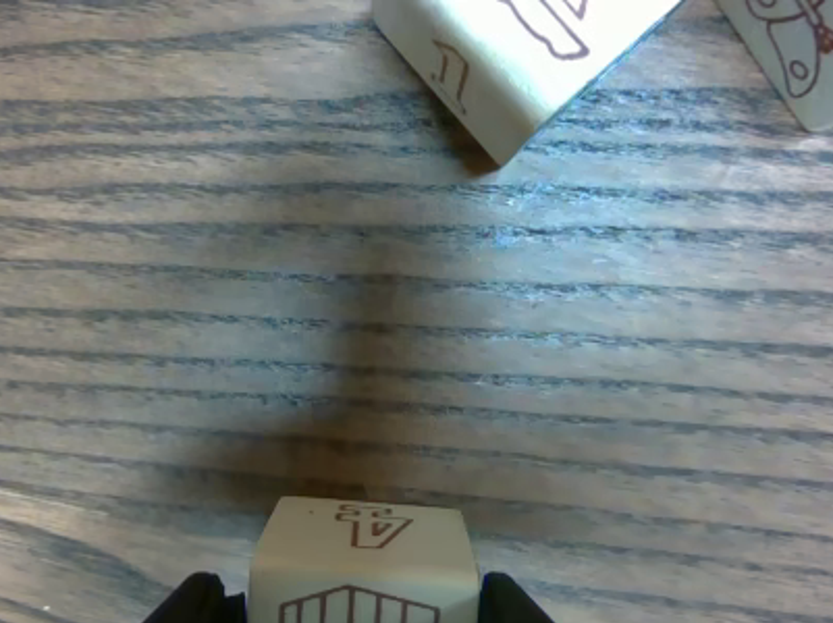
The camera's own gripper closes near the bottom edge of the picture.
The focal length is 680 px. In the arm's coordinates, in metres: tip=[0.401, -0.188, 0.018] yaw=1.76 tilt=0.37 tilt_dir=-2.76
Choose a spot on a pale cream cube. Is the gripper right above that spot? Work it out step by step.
Pale cream cube: pixel (358, 611)
Where the gripper would land: (325, 614)
Error right in the picture ~ 0.005 m
Error up in the picture ~ 0.005 m
Picture right, in the arm's axes = (cos(yaw), sin(yaw)) = (cos(1.76), sin(1.76)) = (-0.188, 0.982)
Picture up, in the arm's axes = (-sin(yaw), cos(yaw)) = (-0.982, -0.188)
Move = error right * picture right + error up * picture up = 0.005 * (-0.188, 0.982) + 0.005 * (-0.982, -0.188) = (-0.006, 0.004) m
New position = tip + move = (0.401, -0.188) + (-0.006, 0.004) = (0.395, -0.184) m
Distance to move = sqrt((-0.006)**2 + 0.004**2) = 0.007 m
Lined up (within 0.02 m)? 0.007 < 0.02, so yes
